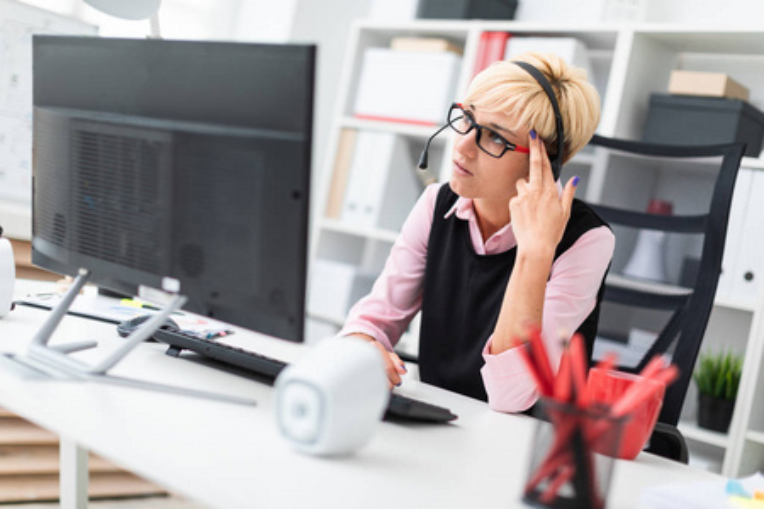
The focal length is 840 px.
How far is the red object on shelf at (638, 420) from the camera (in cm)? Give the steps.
Edges: (626, 373), (626, 460)
Physical span parallel to the image plane ≈ 11.1 cm
Span in the image = 460 - 373 = 87 px
Distance from the camera = focal length · physical span / span in the image = 840 · 11.1 / 87 = 107.2 cm
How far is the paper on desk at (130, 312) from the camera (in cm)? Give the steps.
Edges: (18, 299), (234, 333)
Physical span parallel to the image plane ≈ 40.4 cm
Span in the image = √((234 - 18)² + (333 - 299)²) = 219 px
Distance from the camera = focal length · physical span / span in the image = 840 · 40.4 / 219 = 155.0 cm
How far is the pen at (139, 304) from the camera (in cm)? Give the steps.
Edges: (120, 301), (159, 307)
Physical span parallel to the image plane ≈ 7.8 cm
Span in the image = √((159 - 120)² + (307 - 301)²) = 39 px
Distance from the camera = focal length · physical span / span in the image = 840 · 7.8 / 39 = 168.0 cm
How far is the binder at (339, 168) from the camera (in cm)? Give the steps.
Edges: (349, 128), (331, 218)
Physical span parallel to the image plane ≈ 35.7 cm
Span in the image = √((349 - 331)² + (218 - 128)²) = 92 px
Distance from the camera = focal length · physical span / span in the image = 840 · 35.7 / 92 = 326.0 cm
